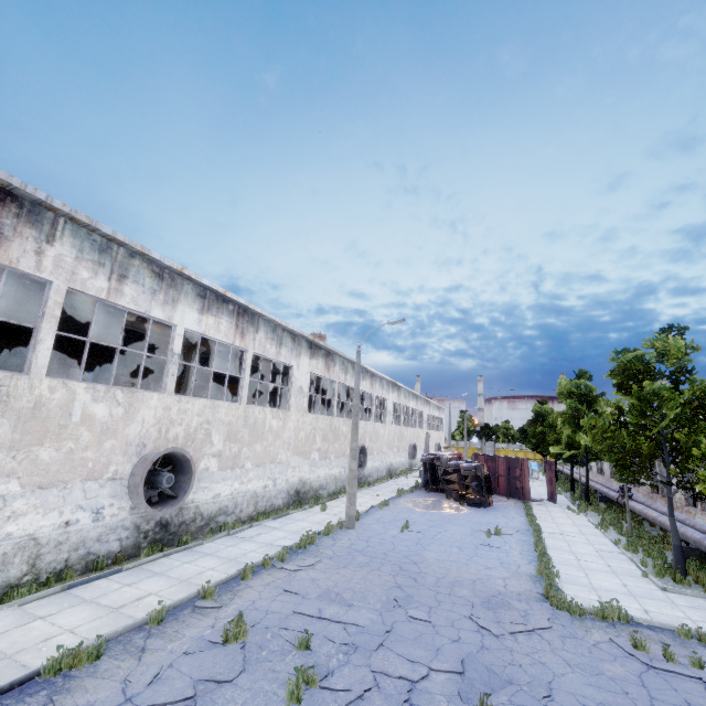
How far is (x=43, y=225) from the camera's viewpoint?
959 cm

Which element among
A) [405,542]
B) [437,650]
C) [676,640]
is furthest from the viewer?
[405,542]

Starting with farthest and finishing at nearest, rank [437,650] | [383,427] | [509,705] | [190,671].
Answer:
[383,427] → [437,650] → [190,671] → [509,705]

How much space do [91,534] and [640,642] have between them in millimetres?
14375

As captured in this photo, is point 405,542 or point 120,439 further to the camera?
point 405,542

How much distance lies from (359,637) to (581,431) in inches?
952

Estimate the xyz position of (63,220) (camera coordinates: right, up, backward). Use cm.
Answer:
(-824, 378, -1004)

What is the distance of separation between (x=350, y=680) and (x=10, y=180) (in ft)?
43.6

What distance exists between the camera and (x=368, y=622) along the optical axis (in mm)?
8336

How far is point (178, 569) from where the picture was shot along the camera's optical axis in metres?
10.9

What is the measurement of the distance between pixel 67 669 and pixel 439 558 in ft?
35.9

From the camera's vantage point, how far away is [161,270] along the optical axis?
12883mm

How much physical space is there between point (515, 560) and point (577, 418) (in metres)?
17.3

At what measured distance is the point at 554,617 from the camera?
30.2ft

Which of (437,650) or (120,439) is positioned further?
(120,439)

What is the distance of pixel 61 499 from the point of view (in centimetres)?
973

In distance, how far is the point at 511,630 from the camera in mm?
8391

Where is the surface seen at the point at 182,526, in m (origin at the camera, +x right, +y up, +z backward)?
(-6.42, -6.54, -13.30)

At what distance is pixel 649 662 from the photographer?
7.44 m

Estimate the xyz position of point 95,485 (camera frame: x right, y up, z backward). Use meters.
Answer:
(-7.70, -3.97, -10.55)

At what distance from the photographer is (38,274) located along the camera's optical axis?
9.44 metres

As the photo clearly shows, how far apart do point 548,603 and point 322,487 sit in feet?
50.9

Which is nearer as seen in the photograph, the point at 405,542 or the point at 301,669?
the point at 301,669
